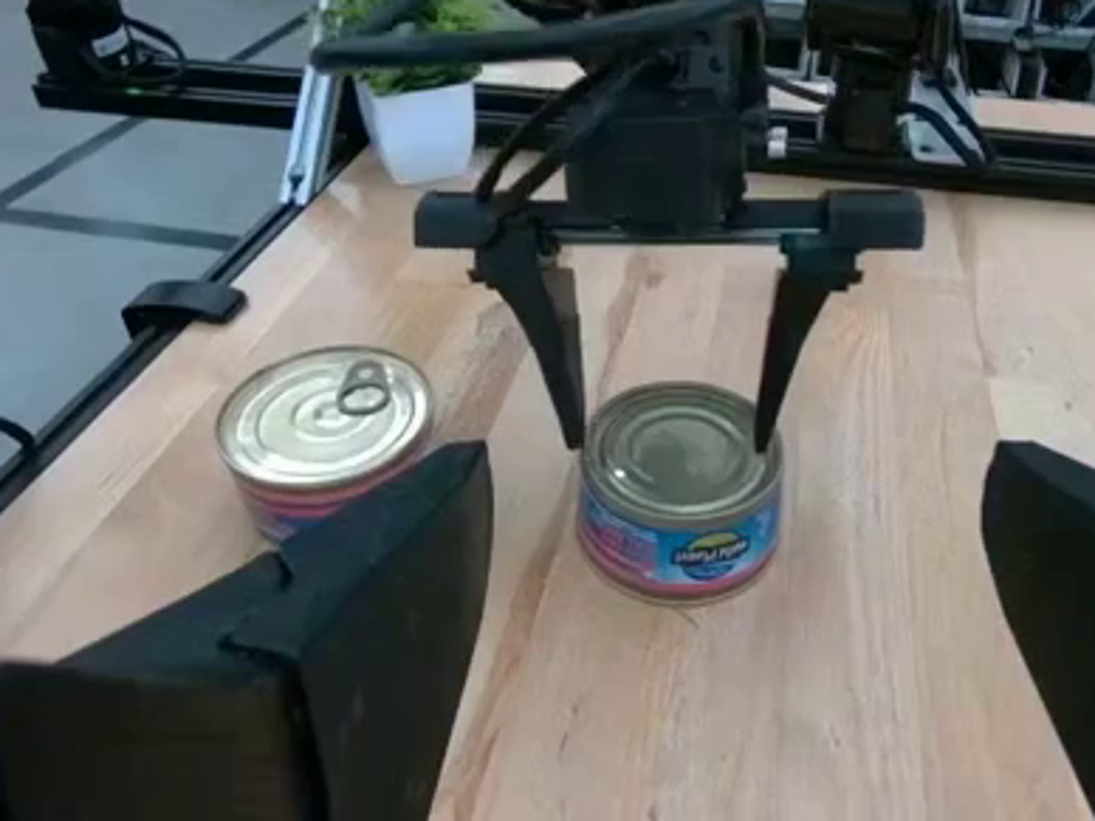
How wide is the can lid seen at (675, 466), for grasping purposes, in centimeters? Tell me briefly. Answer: The can lid seen at (675, 466): about 7.7 cm.
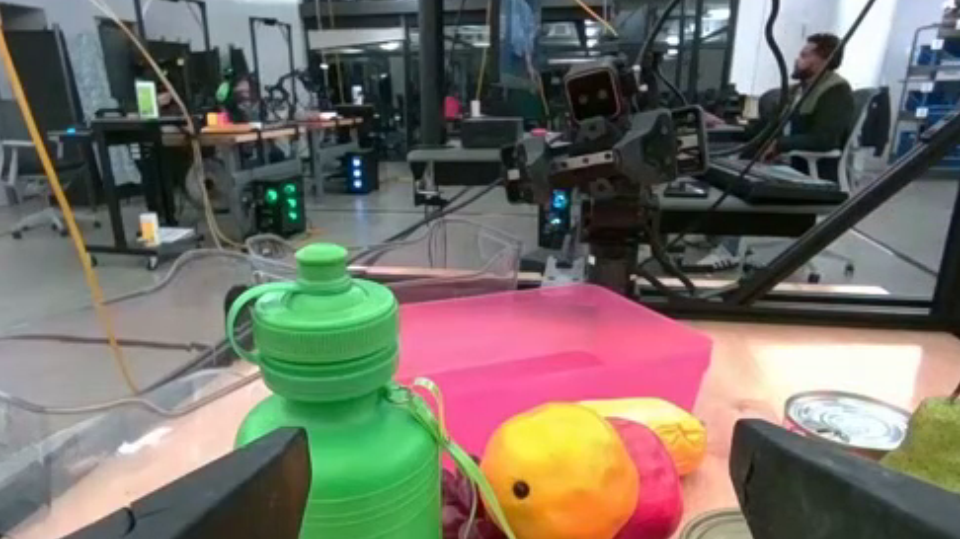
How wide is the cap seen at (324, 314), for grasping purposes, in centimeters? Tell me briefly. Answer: The cap seen at (324, 314): about 4.7 cm.
